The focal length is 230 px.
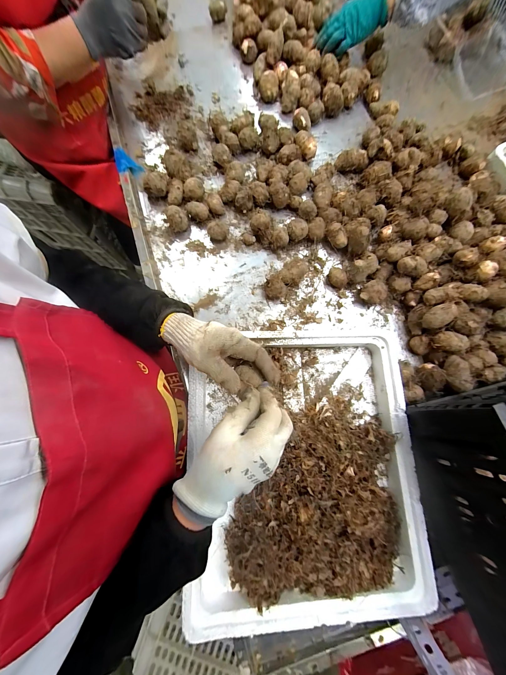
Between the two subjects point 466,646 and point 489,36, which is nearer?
point 466,646

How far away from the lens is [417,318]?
1.537ft

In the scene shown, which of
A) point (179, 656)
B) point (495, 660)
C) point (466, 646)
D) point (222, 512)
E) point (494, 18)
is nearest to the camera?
point (222, 512)

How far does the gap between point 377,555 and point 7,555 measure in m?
0.463

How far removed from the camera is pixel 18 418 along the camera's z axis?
0.157 metres

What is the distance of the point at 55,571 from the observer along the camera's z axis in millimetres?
153

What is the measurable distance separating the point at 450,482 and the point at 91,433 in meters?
0.492

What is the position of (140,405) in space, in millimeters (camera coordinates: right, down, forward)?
(-111, 67, 228)

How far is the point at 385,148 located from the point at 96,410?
719mm

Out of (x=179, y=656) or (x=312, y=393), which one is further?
(x=179, y=656)

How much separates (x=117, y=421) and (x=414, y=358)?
1.765ft

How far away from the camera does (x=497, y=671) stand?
1.112 ft

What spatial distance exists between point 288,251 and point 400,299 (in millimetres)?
262

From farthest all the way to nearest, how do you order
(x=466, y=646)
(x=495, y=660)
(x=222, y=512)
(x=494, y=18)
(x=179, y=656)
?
(x=494, y=18)
(x=179, y=656)
(x=466, y=646)
(x=495, y=660)
(x=222, y=512)

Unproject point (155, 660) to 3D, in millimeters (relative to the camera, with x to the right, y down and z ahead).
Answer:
(-229, 755, 543)

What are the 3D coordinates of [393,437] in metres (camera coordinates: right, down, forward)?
(0.245, 0.175, 0.405)

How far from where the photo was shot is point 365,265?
1.533ft

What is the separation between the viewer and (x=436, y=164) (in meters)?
0.555

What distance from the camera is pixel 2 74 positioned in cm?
38.2

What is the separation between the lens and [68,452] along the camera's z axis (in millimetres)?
162

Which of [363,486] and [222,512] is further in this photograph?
[363,486]

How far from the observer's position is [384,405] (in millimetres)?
428

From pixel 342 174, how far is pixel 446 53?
48.4cm
